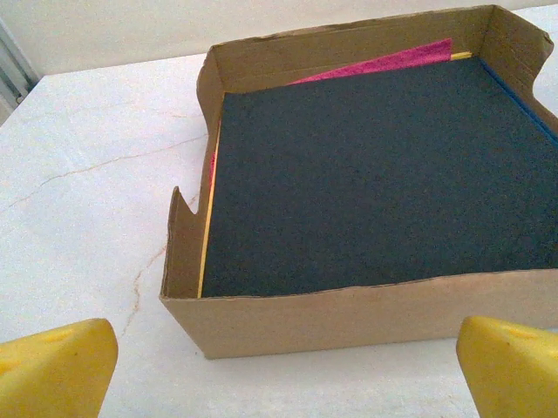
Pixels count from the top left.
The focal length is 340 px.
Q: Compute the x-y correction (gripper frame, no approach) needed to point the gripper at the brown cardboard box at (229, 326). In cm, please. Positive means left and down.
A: (2.0, 2.3)
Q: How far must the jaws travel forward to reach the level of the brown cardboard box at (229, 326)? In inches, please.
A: 1.1
